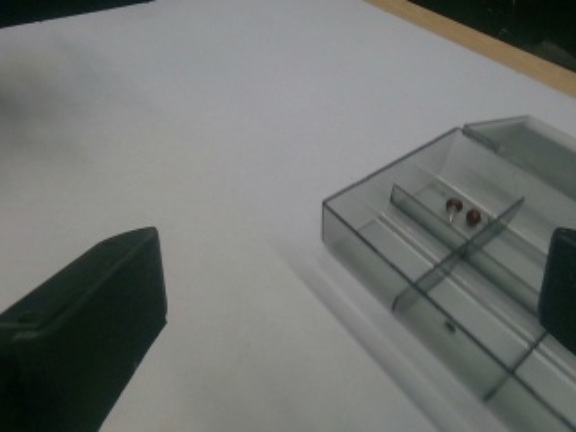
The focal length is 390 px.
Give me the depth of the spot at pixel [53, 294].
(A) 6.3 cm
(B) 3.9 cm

(A) 6.3 cm

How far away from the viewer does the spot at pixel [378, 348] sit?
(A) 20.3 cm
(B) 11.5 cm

(A) 20.3 cm

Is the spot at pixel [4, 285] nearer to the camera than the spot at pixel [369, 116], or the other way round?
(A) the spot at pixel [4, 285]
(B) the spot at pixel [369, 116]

(A) the spot at pixel [4, 285]

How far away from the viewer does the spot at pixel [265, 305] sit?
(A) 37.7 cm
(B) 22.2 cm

(B) 22.2 cm

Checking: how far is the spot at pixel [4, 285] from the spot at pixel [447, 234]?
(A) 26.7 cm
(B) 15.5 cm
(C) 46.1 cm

(A) 26.7 cm

